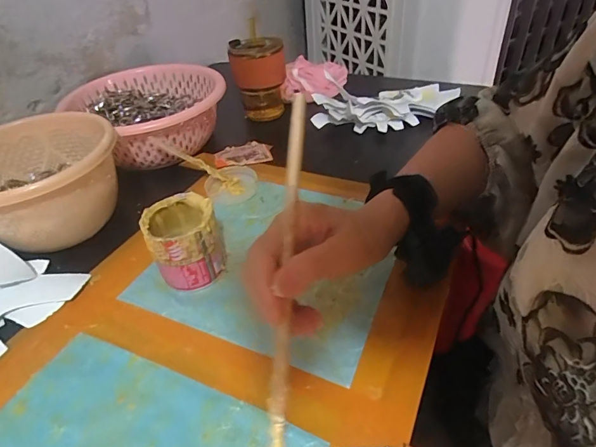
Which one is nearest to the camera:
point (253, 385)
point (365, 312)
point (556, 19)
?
point (253, 385)

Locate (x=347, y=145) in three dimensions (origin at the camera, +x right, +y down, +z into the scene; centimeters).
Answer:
(7.2, -11.5, 59.6)

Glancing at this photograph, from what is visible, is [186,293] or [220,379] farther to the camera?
[186,293]

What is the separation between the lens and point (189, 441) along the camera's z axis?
0.284 meters

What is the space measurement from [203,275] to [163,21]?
57.2 centimetres

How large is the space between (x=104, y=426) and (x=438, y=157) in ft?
1.156

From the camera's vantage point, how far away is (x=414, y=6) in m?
0.780

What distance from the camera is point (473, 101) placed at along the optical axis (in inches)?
15.10

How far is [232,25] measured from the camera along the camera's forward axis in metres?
0.936

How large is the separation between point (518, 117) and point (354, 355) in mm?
242

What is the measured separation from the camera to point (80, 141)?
0.500 meters

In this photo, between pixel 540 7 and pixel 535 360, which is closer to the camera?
pixel 535 360

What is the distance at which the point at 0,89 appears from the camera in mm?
530

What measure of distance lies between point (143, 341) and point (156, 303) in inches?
1.76

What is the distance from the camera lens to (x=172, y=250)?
14.04 inches

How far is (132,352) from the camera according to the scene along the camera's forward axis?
343 millimetres

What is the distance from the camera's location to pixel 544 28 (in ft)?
2.853

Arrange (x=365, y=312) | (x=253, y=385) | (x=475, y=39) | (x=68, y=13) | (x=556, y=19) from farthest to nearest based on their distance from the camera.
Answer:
(x=556, y=19), (x=475, y=39), (x=68, y=13), (x=365, y=312), (x=253, y=385)

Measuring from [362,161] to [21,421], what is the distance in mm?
486

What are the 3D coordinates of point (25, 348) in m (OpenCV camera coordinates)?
(-0.239, 0.110, 0.355)

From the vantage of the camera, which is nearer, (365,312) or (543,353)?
(543,353)

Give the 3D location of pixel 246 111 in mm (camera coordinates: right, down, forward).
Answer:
(-85, -186, 672)

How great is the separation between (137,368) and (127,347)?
0.024 m
